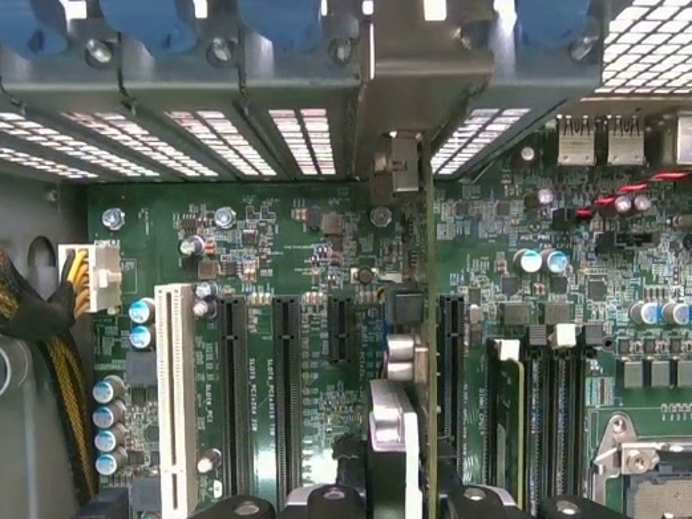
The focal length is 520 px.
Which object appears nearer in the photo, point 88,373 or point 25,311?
point 25,311

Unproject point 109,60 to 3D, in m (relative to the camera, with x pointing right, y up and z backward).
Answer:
(-0.040, 0.033, -0.090)

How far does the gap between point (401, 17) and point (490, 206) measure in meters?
0.122

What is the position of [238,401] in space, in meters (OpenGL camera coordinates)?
(-0.041, -0.054, -0.198)

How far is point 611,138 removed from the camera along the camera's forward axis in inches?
7.18

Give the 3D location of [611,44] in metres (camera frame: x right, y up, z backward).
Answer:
(0.064, 0.052, -0.125)

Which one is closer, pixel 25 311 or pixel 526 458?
pixel 25 311

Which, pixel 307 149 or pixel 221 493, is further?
pixel 221 493

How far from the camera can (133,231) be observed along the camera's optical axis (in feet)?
0.656

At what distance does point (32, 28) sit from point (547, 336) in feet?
0.561

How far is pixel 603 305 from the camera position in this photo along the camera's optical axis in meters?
0.198

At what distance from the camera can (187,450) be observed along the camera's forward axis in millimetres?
190

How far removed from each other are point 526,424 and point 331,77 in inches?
6.24

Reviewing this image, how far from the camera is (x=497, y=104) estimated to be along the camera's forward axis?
101 mm

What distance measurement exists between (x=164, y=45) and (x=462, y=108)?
56mm

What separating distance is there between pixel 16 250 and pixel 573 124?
19.0cm

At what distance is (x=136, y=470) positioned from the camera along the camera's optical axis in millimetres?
199

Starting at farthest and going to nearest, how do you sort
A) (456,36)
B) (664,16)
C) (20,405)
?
(20,405) → (664,16) → (456,36)

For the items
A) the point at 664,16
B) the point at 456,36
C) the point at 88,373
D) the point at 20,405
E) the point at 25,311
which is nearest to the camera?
the point at 456,36

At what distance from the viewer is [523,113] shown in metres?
0.108

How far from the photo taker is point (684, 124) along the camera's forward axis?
17.0cm

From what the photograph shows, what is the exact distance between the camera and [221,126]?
118mm
